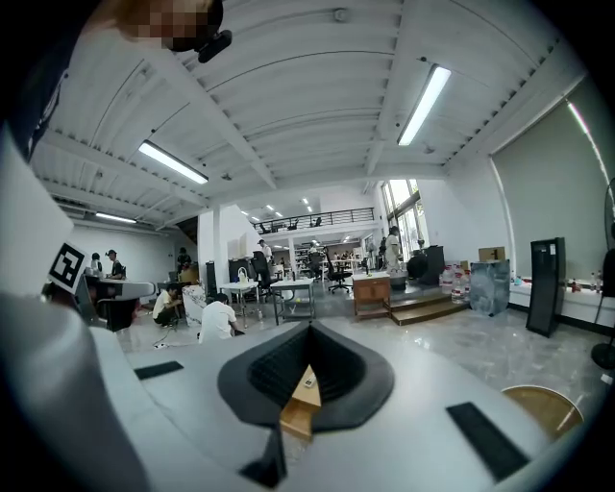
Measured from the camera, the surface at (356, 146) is 2.08 m away.
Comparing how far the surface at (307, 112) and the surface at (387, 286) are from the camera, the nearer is the surface at (307, 112).
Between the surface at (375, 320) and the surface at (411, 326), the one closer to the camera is the surface at (411, 326).
